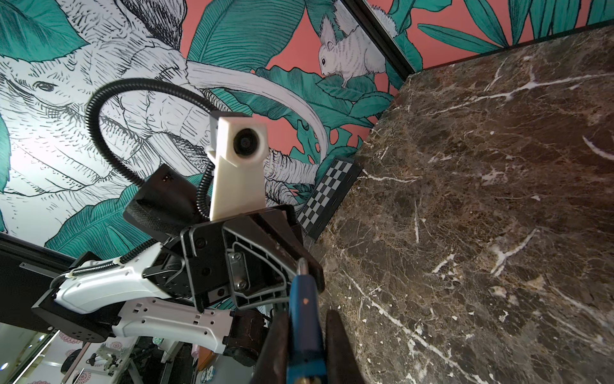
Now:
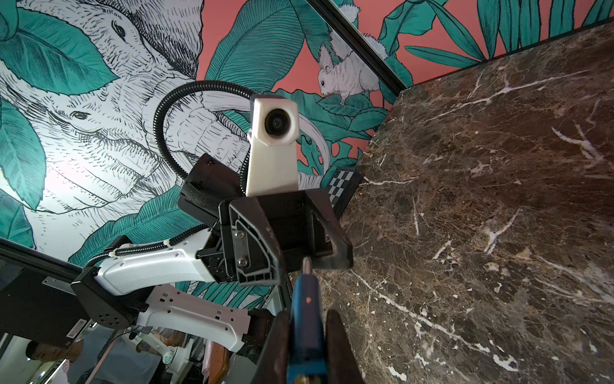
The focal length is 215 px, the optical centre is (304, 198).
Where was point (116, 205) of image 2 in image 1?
[94, 189]
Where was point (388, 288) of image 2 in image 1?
[382, 297]
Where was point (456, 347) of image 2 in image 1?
[451, 374]
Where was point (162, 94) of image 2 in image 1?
[141, 66]
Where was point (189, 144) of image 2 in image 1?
[174, 125]
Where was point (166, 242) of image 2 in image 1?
moved
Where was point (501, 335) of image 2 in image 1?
[504, 370]
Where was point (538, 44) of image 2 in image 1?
[574, 32]
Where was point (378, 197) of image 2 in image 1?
[377, 194]
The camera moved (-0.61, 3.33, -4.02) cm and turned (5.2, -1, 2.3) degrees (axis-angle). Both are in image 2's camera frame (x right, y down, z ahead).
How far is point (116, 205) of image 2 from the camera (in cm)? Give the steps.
Match in image 1: (94, 189)
Lens distortion: small
Without the rotation = (94, 189) rotated by (-5.2, 1, -2.3) degrees = (101, 217)
Disparity in x = 101 − 116 = -15 px
Pixels from centre = 101 − 304 = -203 px
Depth = (focal length × move right − pixels from centre × move ahead) ÷ disparity = (215 × (-0.61) − (-203) × (-4.02)) ÷ (-15) = (-131.15 − 816.06) ÷ (-15) = -947.21 ÷ (-15) = 63.1 cm
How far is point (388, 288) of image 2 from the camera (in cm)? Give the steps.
Match in image 1: (382, 297)
Lens distortion: small, but non-square pixels can throw off triangulation
Depth by eye ≈ 39.4 cm
